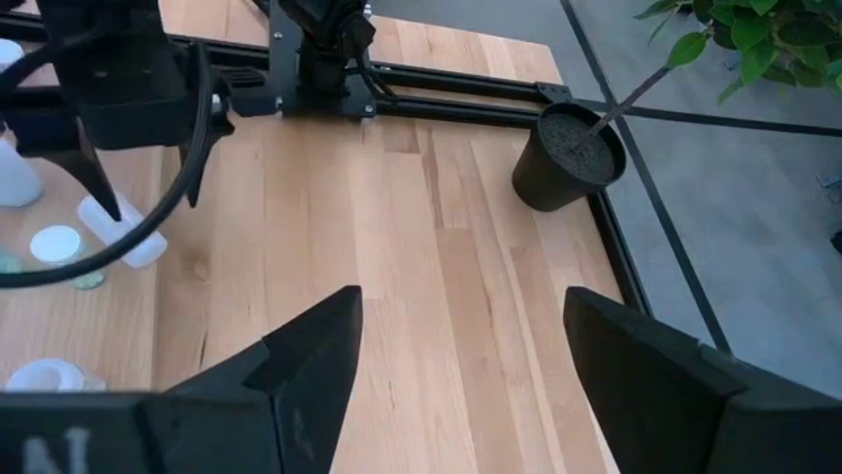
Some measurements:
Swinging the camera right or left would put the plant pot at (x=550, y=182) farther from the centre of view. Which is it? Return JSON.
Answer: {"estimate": "left"}
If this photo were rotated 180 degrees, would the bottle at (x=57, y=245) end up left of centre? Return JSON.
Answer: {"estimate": "no"}
